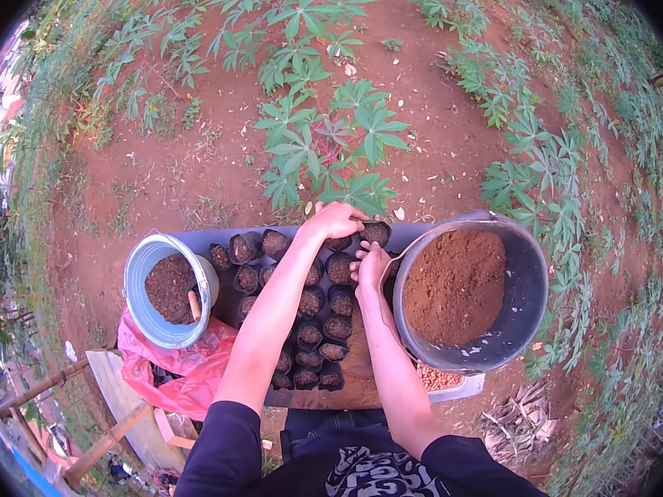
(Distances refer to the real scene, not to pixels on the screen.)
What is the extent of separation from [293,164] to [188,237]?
15.16 inches

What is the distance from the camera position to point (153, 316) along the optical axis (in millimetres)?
499

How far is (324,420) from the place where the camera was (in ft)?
1.697

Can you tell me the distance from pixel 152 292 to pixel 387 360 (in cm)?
56.5

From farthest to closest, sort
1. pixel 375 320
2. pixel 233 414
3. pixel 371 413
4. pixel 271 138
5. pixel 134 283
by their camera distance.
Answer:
1. pixel 271 138
2. pixel 371 413
3. pixel 134 283
4. pixel 375 320
5. pixel 233 414

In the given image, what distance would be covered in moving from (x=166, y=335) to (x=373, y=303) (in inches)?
18.78

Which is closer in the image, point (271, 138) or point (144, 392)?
point (144, 392)

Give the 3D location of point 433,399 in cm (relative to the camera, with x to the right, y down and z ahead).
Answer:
(28.6, 42.1, 58.0)

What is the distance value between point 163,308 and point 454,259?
69.7 centimetres

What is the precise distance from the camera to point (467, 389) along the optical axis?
575mm

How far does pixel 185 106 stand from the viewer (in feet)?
4.229

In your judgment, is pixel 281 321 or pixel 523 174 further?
pixel 523 174

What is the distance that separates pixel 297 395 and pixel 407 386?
0.370 metres

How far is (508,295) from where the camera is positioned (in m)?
0.472

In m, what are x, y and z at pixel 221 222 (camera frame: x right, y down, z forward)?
(-0.626, -0.151, 1.349)

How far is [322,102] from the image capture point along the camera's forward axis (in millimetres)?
1311

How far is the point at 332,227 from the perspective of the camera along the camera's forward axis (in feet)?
1.484

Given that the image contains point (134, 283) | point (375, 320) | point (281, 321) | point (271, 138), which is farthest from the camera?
point (271, 138)

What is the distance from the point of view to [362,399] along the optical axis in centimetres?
59.2

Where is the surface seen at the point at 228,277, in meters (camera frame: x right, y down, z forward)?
(-0.257, 0.072, 0.599)

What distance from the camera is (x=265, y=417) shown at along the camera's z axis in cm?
134.6

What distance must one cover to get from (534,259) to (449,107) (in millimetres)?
1272
